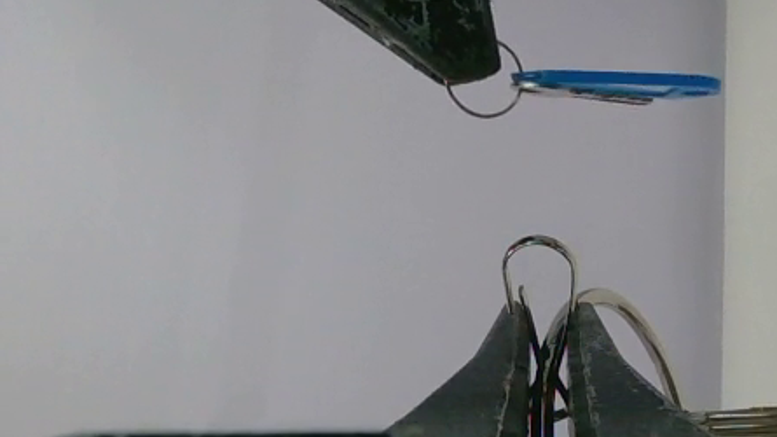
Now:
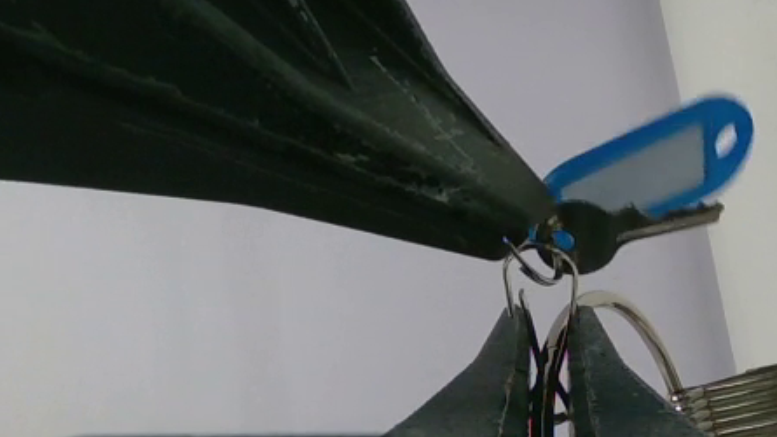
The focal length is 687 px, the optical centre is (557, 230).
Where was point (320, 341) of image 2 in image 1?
[318, 317]
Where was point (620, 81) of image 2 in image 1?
[670, 134]
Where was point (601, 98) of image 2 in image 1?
[648, 147]
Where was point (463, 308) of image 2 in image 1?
[466, 318]
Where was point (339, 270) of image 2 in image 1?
[354, 251]
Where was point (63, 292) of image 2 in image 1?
[80, 208]
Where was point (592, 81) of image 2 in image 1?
[643, 128]
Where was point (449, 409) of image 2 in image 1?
on the gripper
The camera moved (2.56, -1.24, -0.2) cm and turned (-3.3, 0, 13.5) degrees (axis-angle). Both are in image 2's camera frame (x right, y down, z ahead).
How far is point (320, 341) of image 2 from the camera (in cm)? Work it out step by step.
Match in image 1: (318, 317)
Lens distortion: small
Without the rotation = (318, 317) rotated by (3.3, 0, -13.5) degrees = (342, 330)
Disparity in x = 342 − 320 = 22 px
Pixels from centre = 342 − 557 = -215 px
Depth = (focal length × move right − pixels from centre × move ahead) ÷ disparity = (687 × 2.56 − (-215) × (-0.2)) ÷ 22 = (1758.72 − 43) ÷ 22 = 1715.72 ÷ 22 = 78.0 cm
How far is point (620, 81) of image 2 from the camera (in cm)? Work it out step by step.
Match in image 1: (670, 134)
Lens distortion: small
Without the rotation = (670, 134) rotated by (3.3, 0, -13.5) degrees = (641, 70)
Disparity in x = 641 − 620 = 21 px
Pixels from centre = 641 − 557 = 84 px
Depth = (focal length × move right − pixels from centre × move ahead) ÷ disparity = (687 × 2.56 − 84 × (-0.2)) ÷ 21 = (1758.72 − (-16.8)) ÷ 21 = 1775.52 ÷ 21 = 84.5 cm
